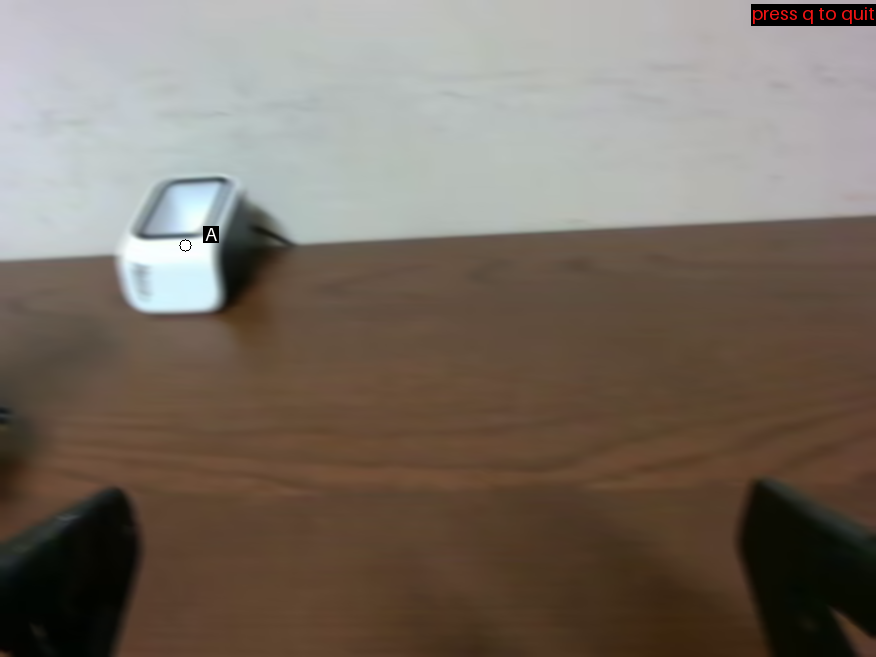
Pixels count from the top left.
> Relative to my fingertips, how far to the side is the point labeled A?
left 20.2 centimeters
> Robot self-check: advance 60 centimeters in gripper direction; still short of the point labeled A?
nope
